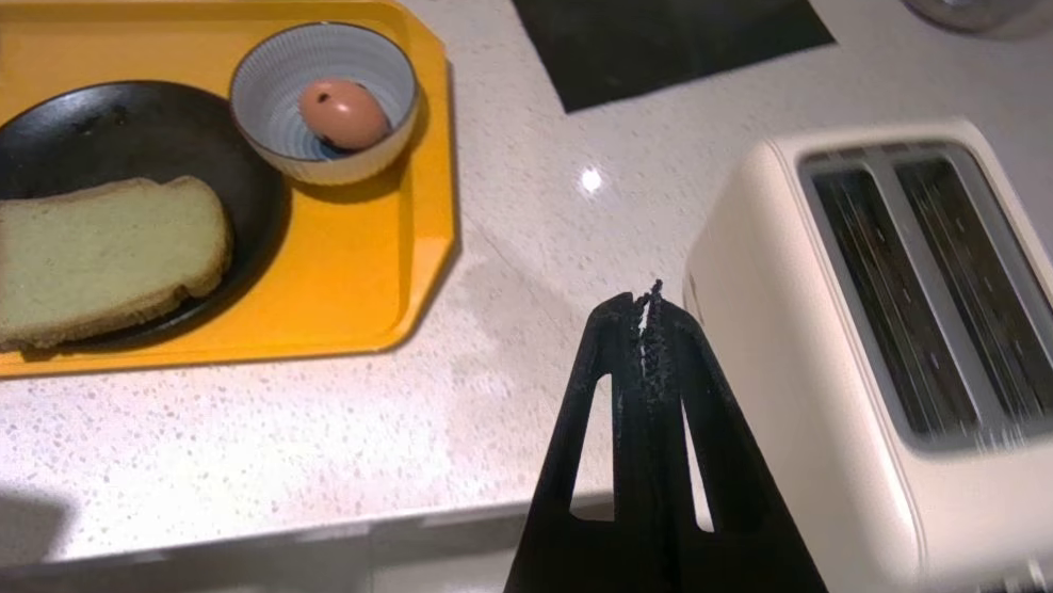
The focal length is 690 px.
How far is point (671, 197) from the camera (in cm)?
48.7
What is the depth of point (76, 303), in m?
0.394
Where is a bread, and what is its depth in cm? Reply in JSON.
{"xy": [101, 258], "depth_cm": 40.9}
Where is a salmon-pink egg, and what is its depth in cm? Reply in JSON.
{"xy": [344, 112], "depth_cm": 44.0}
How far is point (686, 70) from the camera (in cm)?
53.5
